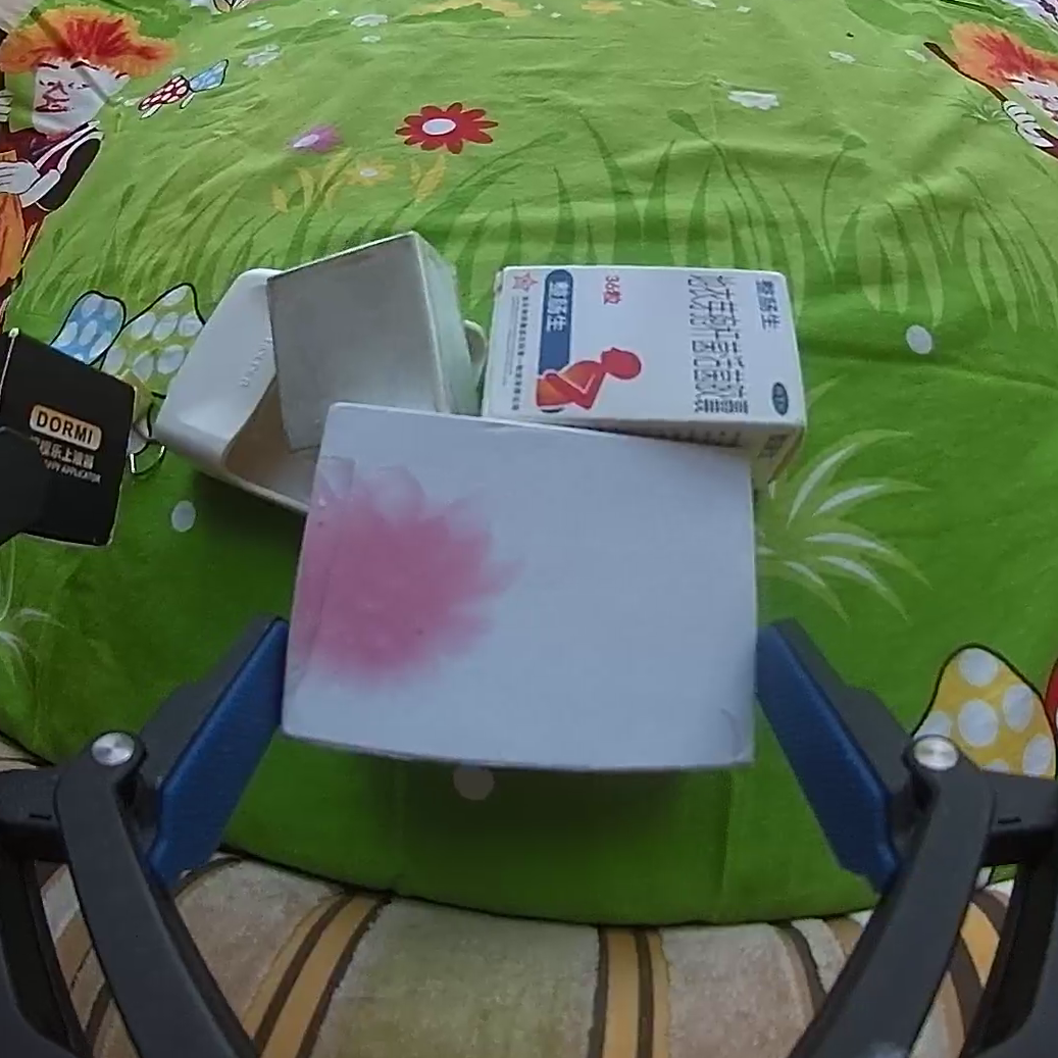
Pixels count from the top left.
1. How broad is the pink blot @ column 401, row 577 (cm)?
Approximately 3.8 centimeters.
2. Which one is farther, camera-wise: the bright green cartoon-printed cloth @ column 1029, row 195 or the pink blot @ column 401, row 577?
The bright green cartoon-printed cloth.
